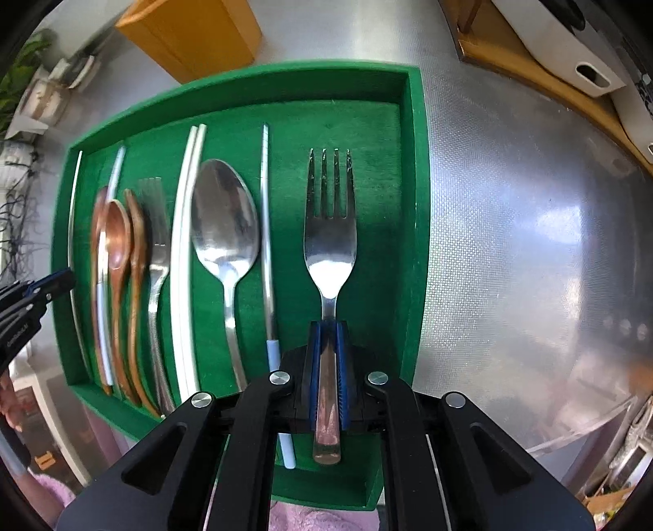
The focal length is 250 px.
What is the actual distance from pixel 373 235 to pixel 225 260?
0.081 meters

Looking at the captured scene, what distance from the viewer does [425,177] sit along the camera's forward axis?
97 millimetres

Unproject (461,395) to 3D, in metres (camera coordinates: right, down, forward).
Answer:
(0.044, 0.042, 0.067)

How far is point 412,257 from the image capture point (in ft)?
0.336

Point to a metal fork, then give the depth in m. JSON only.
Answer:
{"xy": [329, 244], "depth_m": 0.123}

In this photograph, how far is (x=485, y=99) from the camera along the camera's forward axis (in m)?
0.130

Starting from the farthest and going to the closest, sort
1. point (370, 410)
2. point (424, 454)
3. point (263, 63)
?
point (263, 63) > point (370, 410) > point (424, 454)

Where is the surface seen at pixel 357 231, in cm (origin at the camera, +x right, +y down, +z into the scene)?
(1.6, -2.0, 13.3)

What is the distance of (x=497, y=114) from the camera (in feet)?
0.424

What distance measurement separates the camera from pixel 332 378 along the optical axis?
0.323 feet

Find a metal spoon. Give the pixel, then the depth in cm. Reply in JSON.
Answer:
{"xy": [225, 220], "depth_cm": 12.3}

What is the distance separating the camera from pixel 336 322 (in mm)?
117

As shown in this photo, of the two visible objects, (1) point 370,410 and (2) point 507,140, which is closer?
(1) point 370,410

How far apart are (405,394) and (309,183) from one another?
0.109m

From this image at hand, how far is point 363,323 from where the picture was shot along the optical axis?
134 millimetres

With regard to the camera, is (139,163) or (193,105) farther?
(139,163)

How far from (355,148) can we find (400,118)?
0.034 meters

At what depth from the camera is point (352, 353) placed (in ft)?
0.315

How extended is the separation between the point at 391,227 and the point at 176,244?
0.432ft
